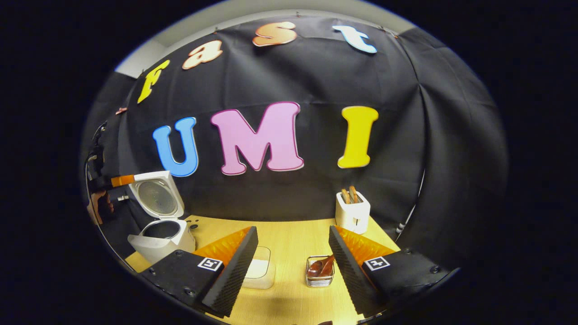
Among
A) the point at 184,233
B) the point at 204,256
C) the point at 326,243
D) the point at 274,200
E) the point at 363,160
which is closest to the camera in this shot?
the point at 204,256

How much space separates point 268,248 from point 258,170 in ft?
1.253

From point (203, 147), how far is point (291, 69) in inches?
20.76

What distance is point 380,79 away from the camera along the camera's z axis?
1.451 ft

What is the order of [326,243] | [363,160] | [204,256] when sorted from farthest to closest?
[363,160], [326,243], [204,256]

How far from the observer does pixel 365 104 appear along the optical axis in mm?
499

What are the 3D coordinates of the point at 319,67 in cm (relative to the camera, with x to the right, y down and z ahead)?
(12.2, -46.5, 45.3)

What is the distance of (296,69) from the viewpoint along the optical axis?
46.1 cm

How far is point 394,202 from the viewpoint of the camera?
0.595m

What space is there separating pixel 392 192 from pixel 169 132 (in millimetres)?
1147

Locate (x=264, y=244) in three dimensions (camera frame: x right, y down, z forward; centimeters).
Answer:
(-11.1, 38.3, 54.2)

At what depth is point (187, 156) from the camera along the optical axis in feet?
1.796

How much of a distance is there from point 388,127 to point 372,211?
0.501 meters

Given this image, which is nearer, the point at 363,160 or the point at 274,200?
the point at 363,160

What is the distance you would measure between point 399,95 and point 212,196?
1091 mm

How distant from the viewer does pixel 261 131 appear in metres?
0.539

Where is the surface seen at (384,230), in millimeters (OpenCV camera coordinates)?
(561, 427, 641)

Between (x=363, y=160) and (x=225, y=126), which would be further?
(x=363, y=160)

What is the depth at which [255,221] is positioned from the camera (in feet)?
2.452

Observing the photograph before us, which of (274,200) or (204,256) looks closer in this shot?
(204,256)

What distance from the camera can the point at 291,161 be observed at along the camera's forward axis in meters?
0.591

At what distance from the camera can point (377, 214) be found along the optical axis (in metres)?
0.652

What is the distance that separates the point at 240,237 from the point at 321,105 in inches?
21.90
